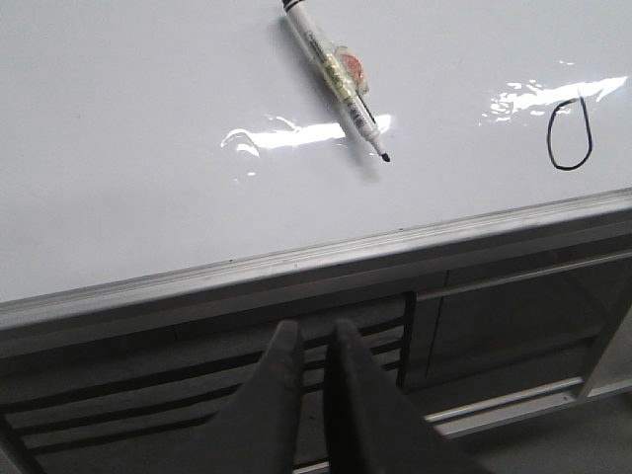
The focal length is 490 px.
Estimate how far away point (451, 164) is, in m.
0.394
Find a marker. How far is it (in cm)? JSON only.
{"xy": [337, 73], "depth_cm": 34.5}
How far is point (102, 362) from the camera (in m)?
0.430
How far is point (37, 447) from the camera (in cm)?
47.3
